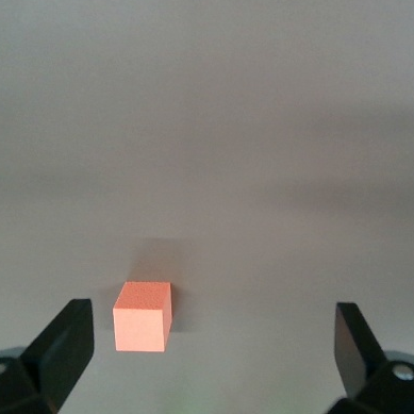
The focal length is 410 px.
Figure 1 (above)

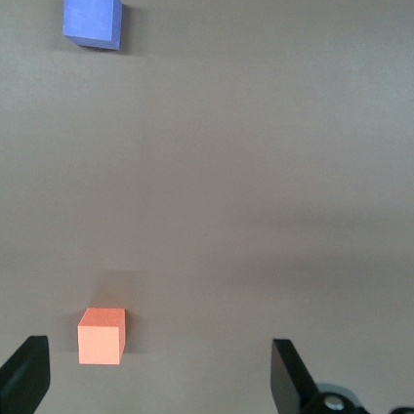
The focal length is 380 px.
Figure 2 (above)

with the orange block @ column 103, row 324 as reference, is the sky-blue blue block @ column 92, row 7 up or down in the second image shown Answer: Up.
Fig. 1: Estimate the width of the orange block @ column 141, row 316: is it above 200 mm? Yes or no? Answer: No.
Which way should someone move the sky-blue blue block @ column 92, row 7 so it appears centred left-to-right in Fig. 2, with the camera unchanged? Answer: Right.
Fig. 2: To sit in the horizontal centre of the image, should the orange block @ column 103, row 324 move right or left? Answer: Right.
